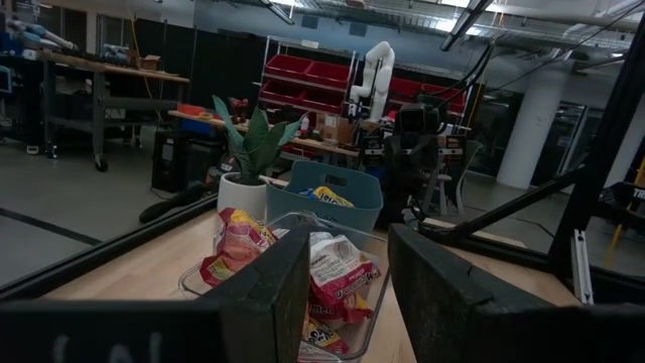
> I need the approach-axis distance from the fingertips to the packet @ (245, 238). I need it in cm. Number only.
15.1
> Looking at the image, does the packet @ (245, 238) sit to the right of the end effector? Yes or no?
no
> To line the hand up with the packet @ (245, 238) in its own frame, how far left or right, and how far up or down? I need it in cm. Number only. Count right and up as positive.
[-7.9, -8.3]
